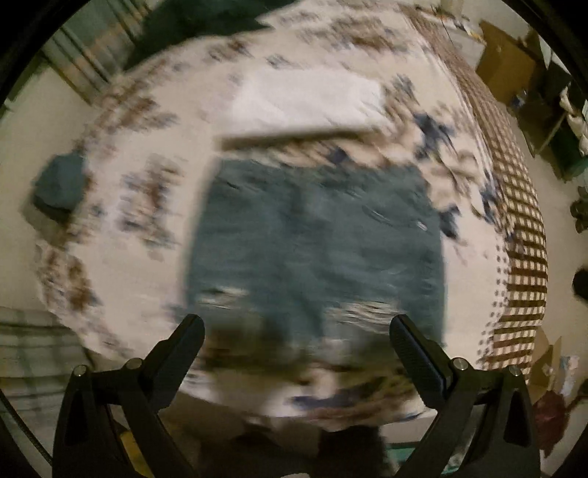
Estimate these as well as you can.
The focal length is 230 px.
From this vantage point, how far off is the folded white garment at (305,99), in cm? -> Looks like 44.6 cm.
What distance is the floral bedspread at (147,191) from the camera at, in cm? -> Its depth is about 47.8 cm.
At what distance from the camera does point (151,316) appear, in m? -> It's 0.388 m away.
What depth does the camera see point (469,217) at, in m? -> Roughly 0.326 m.
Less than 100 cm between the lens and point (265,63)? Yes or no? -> Yes.
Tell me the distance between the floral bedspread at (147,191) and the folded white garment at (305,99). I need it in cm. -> Approximately 45.5 cm.
